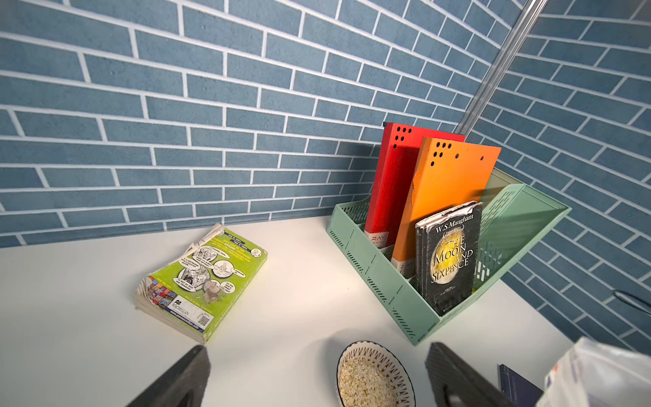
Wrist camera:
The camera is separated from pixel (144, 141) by 394 millimetres.
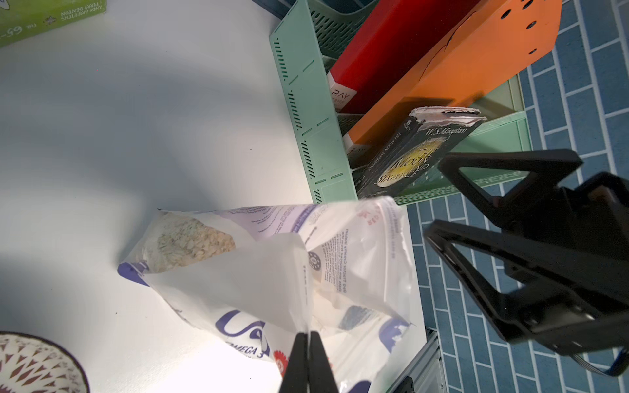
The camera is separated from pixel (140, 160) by 227 millimetres.
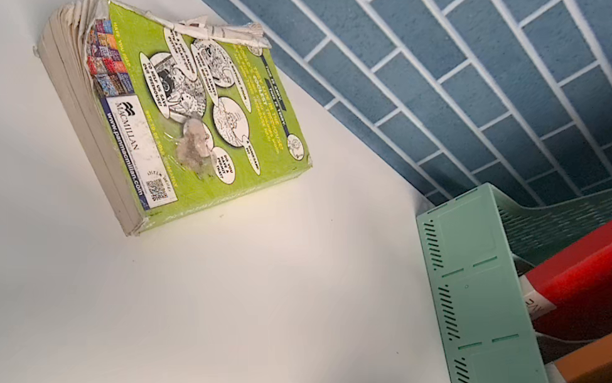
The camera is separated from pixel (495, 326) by 457 millimetres.
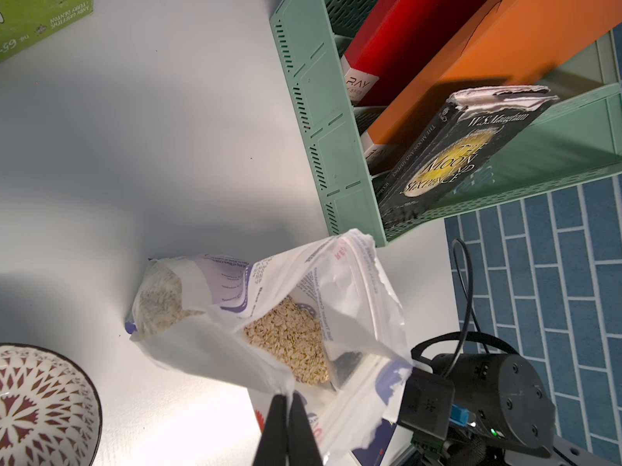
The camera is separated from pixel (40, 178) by 193 millimetres.
